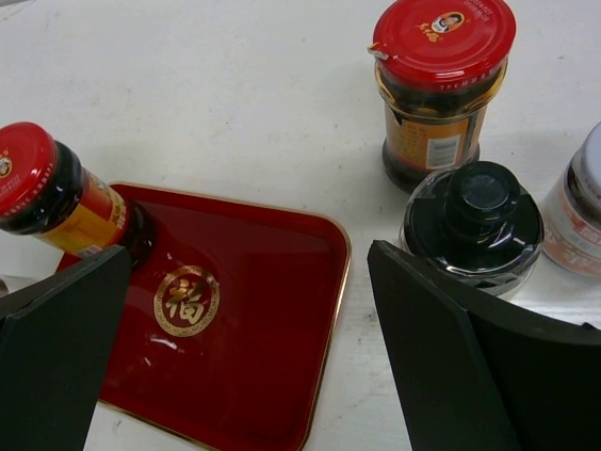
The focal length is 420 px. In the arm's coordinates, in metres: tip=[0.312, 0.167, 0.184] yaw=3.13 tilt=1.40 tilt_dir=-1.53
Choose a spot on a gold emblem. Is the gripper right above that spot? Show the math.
Gold emblem: pixel (188, 295)
Where the gripper would land: (324, 336)
Offset right in the picture ≈ -0.105 m
Offset up in the picture ≈ 0.040 m
Picture right, in the arm's axes = (cos(yaw), sin(yaw)) = (cos(3.13), sin(3.13)) = (-1.000, 0.012)
Picture up, in the arm's axes = (-sin(yaw), cos(yaw)) = (-0.012, -1.000)
Move = offset right · picture right + offset up · picture up = -0.105 · (-1.000, 0.012) + 0.040 · (-0.012, -1.000) = (0.105, -0.041) m
New position = tip + move = (0.312, 0.167) + (0.105, -0.041) = (0.417, 0.126) m
Length of the move = √(0.105² + (-0.041)²) = 0.113 m
Lined up (within 0.02 m)? 0.113 ≥ 0.02, so no
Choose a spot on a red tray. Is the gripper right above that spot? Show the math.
Red tray: pixel (218, 357)
Where the gripper would land: (324, 336)
Offset right in the picture ≈ -0.079 m
Offset up in the picture ≈ -0.008 m
Picture right, in the arm's axes = (cos(yaw), sin(yaw)) = (cos(3.13), sin(3.13)) = (-1.000, 0.012)
Picture up, in the arm's axes = (-sin(yaw), cos(yaw)) = (-0.012, -1.000)
Move = offset right · picture right + offset up · picture up = -0.079 · (-1.000, 0.012) + (-0.008) · (-0.012, -1.000) = (0.079, 0.007) m
New position = tip + move = (0.312, 0.167) + (0.079, 0.007) = (0.391, 0.174) m
Length of the move = √(0.079² + 0.007²) = 0.079 m
Lined up (within 0.02 m)? 0.079 ≥ 0.02, so no
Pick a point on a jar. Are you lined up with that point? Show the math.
Jar: pixel (443, 39)
Where the gripper would land: (324, 336)
Offset right in the picture ≈ 0.091 m
Offset up in the picture ≈ 0.107 m
Picture right, in the arm's axes = (cos(yaw), sin(yaw)) = (cos(3.13), sin(3.13)) = (-1.000, 0.012)
Picture up, in the arm's axes = (-sin(yaw), cos(yaw)) = (-0.012, -1.000)
Move = offset right · picture right + offset up · picture up = 0.091 · (-1.000, 0.012) + 0.107 · (-0.012, -1.000) = (-0.092, -0.106) m
New position = tip + move = (0.312, 0.167) + (-0.092, -0.106) = (0.220, 0.061) m
Length of the move = √((-0.092)² + (-0.106)²) = 0.140 m
Lined up (within 0.02 m)? 0.140 ≥ 0.02, so no
